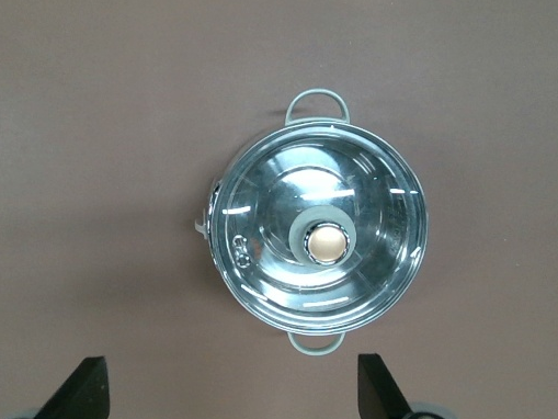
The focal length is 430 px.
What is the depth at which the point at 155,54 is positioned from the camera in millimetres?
558

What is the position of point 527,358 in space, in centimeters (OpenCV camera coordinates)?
(37.6, 22.5, 65.4)

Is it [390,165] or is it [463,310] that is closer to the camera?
[390,165]

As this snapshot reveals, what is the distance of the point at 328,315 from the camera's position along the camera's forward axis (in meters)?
0.51

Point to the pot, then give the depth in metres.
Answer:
(320, 237), 0.428 metres

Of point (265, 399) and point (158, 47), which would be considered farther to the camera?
point (265, 399)

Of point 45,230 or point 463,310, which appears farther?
point 463,310

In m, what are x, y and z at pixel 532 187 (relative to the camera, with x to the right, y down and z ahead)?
(0.360, -0.032, 0.615)

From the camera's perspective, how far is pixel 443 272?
2.055 ft

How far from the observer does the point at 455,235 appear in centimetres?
61.9

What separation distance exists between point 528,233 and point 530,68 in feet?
0.76

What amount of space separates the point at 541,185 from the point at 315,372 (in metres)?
0.42

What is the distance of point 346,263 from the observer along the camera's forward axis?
0.57 meters

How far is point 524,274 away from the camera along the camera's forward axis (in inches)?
24.94

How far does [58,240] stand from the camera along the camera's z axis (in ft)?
1.93

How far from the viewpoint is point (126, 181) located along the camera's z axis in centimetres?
58.1

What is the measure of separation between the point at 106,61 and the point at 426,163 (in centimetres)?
46.0

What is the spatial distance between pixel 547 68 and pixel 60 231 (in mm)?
713
